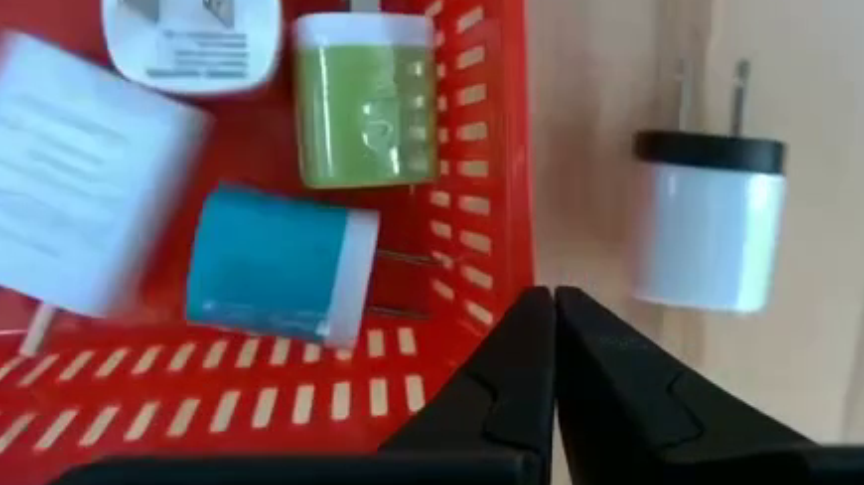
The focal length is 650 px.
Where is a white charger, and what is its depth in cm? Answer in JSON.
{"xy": [193, 14], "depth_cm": 12.6}
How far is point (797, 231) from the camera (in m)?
0.153
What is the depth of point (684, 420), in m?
0.063
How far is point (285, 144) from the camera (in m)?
0.157
